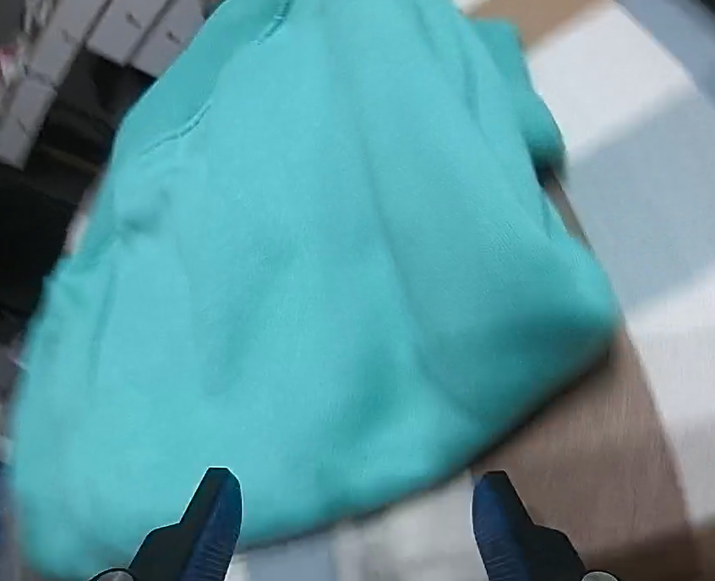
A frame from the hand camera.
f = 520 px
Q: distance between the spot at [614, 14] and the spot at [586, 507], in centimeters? 15.9
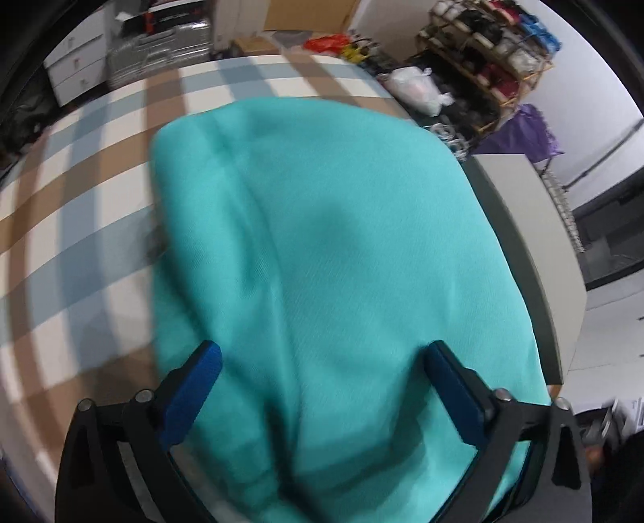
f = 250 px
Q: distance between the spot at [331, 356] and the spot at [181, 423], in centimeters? 6.1
